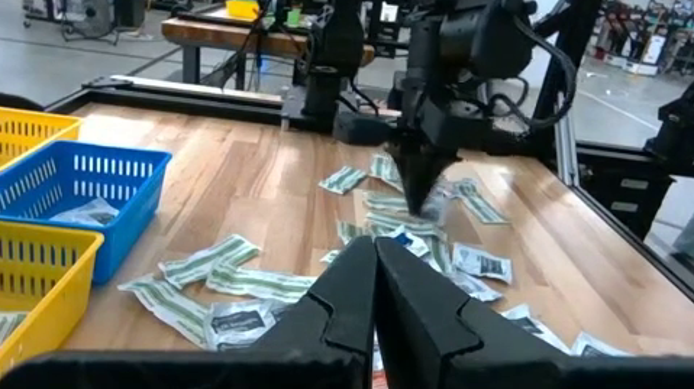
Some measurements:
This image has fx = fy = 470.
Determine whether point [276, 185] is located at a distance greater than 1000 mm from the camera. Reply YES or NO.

NO

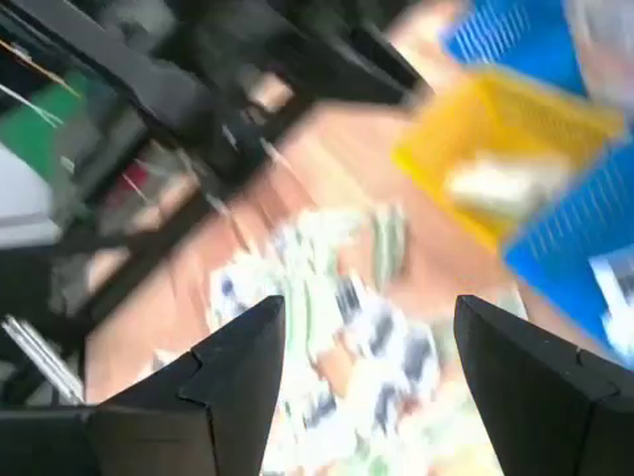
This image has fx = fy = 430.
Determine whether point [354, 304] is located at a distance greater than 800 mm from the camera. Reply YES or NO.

NO

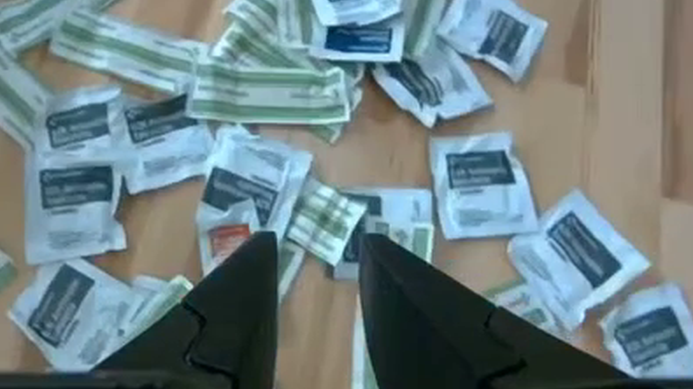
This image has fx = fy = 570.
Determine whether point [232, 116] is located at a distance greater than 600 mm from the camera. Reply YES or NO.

NO

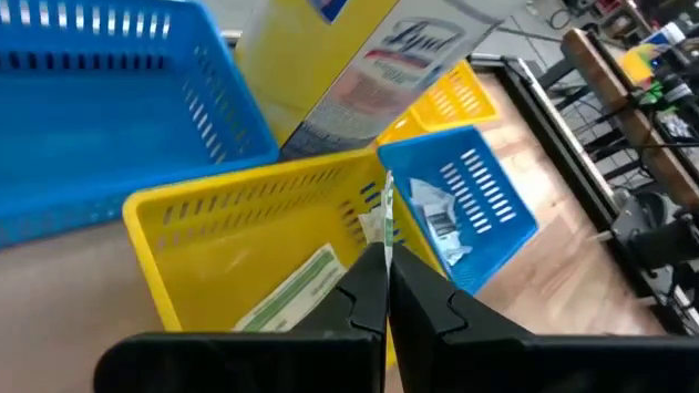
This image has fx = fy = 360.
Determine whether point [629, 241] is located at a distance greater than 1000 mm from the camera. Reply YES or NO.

NO

